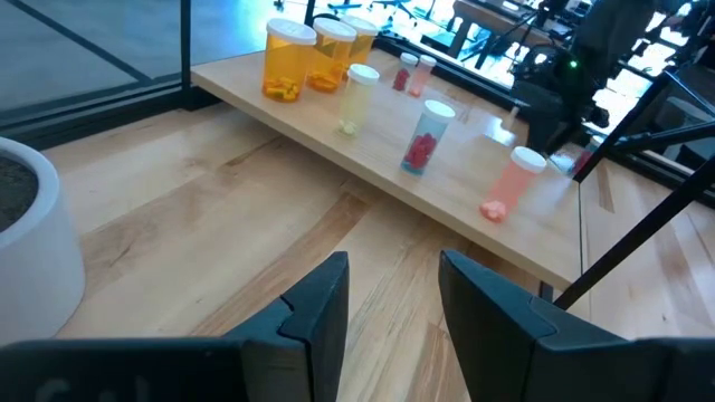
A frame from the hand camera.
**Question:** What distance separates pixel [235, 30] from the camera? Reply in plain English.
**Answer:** Pixel [235, 30] sits about 271.5 centimeters away.

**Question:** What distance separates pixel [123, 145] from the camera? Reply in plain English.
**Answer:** Pixel [123, 145] sits about 30.6 centimeters away.

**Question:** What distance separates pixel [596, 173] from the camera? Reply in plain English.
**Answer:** Pixel [596, 173] sits about 58.5 centimeters away.

